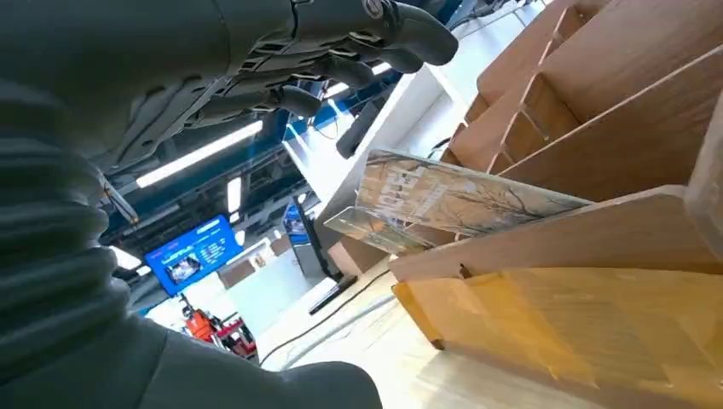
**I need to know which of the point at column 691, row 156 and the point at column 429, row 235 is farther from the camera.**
the point at column 429, row 235

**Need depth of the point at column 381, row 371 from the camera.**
about 0.29m

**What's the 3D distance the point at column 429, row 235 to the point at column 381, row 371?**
about 0.16m

